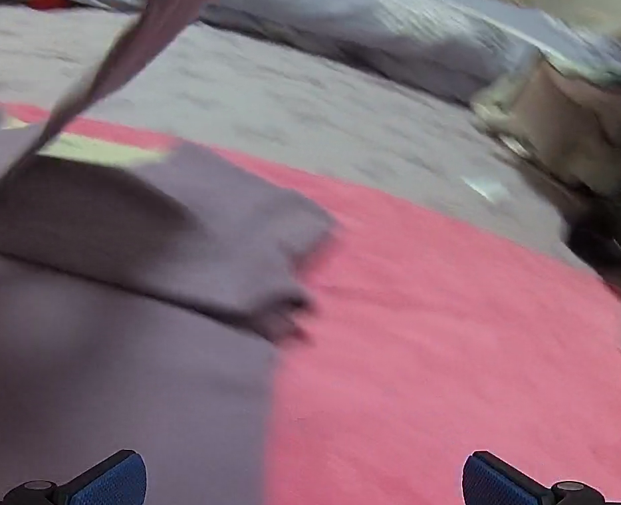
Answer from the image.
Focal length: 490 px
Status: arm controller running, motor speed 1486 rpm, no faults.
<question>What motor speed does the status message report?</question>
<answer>1486 rpm</answer>
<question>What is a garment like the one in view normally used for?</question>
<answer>Wearing on the body</answer>
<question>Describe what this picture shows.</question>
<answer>A blurry view from a gripper shows a greyish-purple garment, partly lifted, on a bright pink cloth, with a pale surface and some cluttered items behind it.</answer>
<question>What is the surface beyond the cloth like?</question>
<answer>It is a pale grey, soft-looking surface.</answer>
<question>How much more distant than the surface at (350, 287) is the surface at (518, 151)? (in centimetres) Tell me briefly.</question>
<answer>Something like 43.6 centimeters.</answer>
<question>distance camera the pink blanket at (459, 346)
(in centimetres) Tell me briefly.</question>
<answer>It's about 32.9 centimeters away.</answer>
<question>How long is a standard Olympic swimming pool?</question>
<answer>50 metres</answer>
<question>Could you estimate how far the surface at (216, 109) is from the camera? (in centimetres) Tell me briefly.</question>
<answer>It's roughly 55.2 centimeters from the lens.</answer>
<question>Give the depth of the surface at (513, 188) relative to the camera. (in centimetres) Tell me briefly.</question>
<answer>Close to 67.4 centimeters.</answer>
